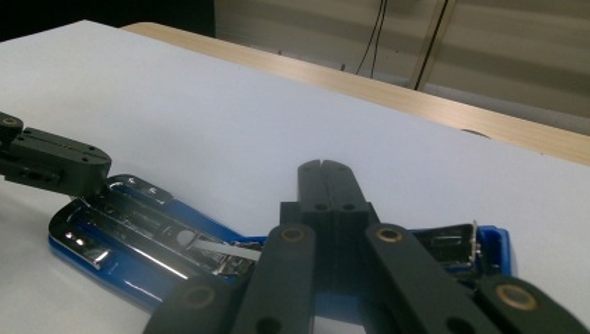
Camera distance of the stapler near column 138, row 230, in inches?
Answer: Approximately 6.1 inches.
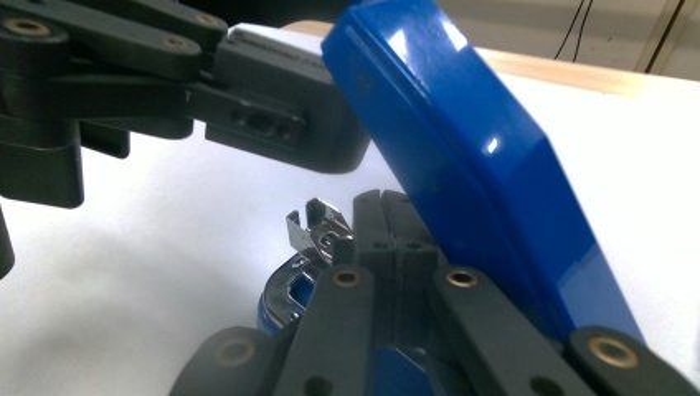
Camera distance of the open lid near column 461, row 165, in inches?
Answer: Approximately 3.0 inches.
